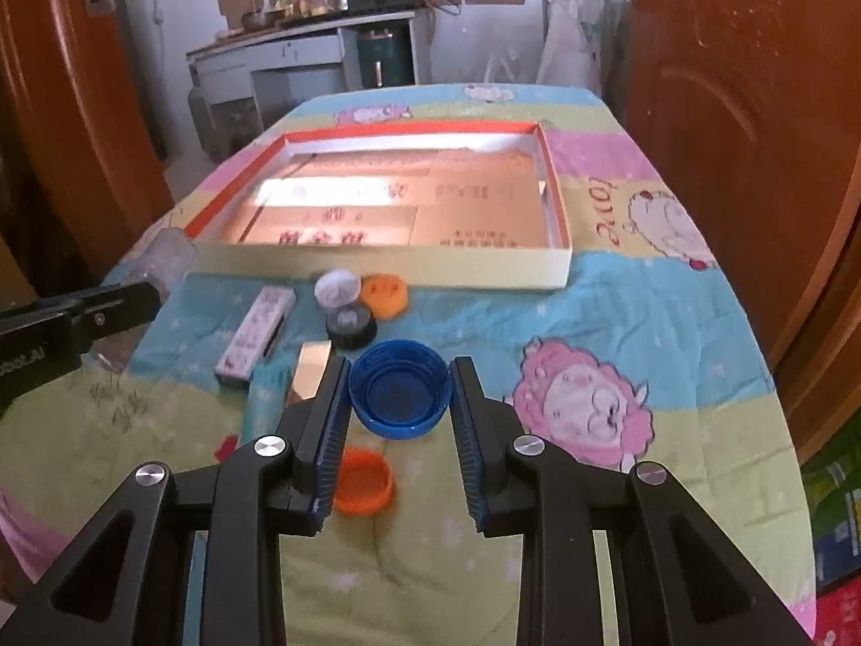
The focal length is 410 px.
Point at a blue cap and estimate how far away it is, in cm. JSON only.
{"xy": [397, 381], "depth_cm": 11.9}
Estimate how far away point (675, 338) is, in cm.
20.3
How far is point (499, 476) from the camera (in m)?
0.07
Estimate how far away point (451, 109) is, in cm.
56.0
